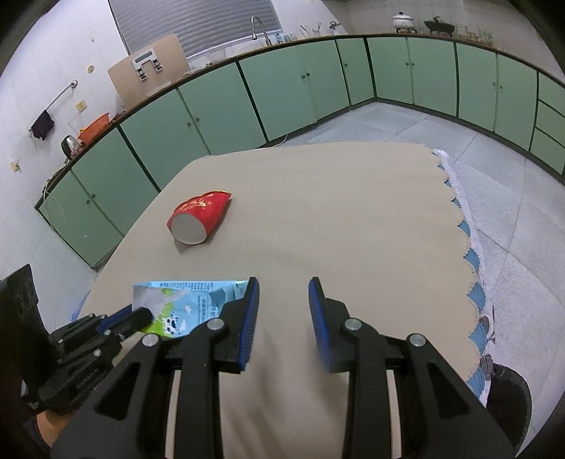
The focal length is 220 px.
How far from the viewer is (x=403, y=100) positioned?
156.2cm

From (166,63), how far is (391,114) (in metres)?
1.845

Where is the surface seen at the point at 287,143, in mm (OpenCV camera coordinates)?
(27, -674, 1571)

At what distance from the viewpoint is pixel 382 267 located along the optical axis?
0.175 meters

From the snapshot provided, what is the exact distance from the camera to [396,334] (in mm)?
134

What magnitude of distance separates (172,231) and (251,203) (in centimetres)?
11.4

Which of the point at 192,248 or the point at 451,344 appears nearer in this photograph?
the point at 451,344

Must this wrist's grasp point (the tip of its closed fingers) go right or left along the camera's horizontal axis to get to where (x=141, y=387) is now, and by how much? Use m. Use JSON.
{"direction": "left", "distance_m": 0.045}

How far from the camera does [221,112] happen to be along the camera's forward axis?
4.094 feet

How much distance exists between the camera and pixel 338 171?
0.944ft

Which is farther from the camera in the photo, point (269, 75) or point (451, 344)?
point (269, 75)

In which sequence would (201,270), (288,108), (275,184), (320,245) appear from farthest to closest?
(288,108)
(275,184)
(201,270)
(320,245)

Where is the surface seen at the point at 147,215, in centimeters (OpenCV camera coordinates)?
(-28.0, -3.2, 38.2)

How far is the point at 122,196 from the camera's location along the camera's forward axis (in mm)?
1156

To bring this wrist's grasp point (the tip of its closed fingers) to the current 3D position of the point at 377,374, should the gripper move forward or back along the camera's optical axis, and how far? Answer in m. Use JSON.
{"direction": "back", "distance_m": 0.077}

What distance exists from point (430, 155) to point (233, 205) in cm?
30.1

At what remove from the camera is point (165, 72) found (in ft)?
3.367

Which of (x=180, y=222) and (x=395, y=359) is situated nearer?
(x=395, y=359)

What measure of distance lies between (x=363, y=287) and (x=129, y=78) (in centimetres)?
172.3

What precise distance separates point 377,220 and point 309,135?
5.093 ft

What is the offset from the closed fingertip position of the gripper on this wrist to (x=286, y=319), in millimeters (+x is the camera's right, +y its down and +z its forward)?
(1, 38, 43)

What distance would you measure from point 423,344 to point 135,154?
4.990 feet

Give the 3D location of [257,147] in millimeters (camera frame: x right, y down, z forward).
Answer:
(-194, -629, 1541)

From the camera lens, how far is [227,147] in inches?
55.80

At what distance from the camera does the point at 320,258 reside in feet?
0.669

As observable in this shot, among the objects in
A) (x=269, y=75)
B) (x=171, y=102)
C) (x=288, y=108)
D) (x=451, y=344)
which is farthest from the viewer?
(x=288, y=108)

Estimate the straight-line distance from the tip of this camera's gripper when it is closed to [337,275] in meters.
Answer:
0.073
